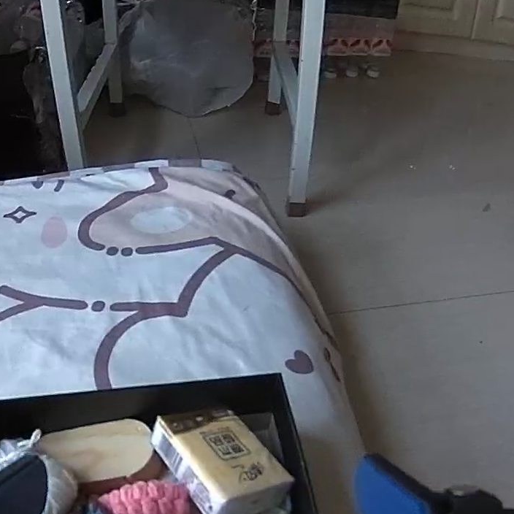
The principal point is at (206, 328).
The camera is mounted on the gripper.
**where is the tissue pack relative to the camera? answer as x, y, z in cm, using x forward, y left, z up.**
(30.6, -1.1, -7.8)

